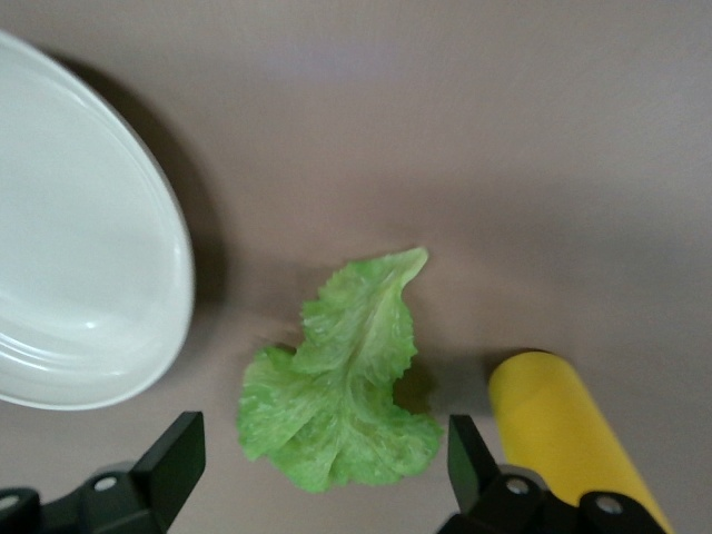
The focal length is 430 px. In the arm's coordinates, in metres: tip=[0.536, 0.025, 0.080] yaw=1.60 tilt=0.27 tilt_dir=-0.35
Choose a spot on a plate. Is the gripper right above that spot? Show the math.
Plate: at (97, 284)
Spot straight below the gripper: (351, 330)
Gap right in the image ≈ -0.148 m
Gap up in the image ≈ 0.018 m
Image right, in the arm's axes = (cos(yaw), sin(yaw)) = (cos(1.60), sin(1.60)) = (-0.029, 1.000)
Image up, in the arm's axes = (-sin(yaw), cos(yaw)) = (-1.000, -0.029)
Move = gap right × image right + gap up × image up = -0.148 × (-0.029, 1.000) + 0.018 × (-1.000, -0.029) = (-0.014, -0.149) m
Target = tip + move = (0.536, 0.025) + (-0.014, -0.149) = (0.522, -0.124) m
Length of the move = √((-0.014)² + (-0.149)²) = 0.150 m
Lined up (within 0.02 m)? 0.150 ≥ 0.02, so no
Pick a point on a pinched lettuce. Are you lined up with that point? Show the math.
Pinched lettuce: at (319, 414)
Spot straight below the gripper: (351, 330)
Gap right in the image ≈ -0.019 m
Gap up in the image ≈ -0.057 m
Image right, in the arm's axes = (cos(yaw), sin(yaw)) = (cos(1.60), sin(1.60)) = (-0.029, 1.000)
Image up, in the arm's axes = (-sin(yaw), cos(yaw)) = (-1.000, -0.029)
Move = gap right × image right + gap up × image up = -0.019 × (-0.029, 1.000) + (-0.057) × (-1.000, -0.029) = (0.058, -0.017) m
Target = tip + move = (0.536, 0.025) + (0.058, -0.017) = (0.594, 0.008) m
Length of the move = √(0.058² + (-0.017)²) = 0.060 m
Lined up (within 0.02 m)? 0.060 ≥ 0.02, so no
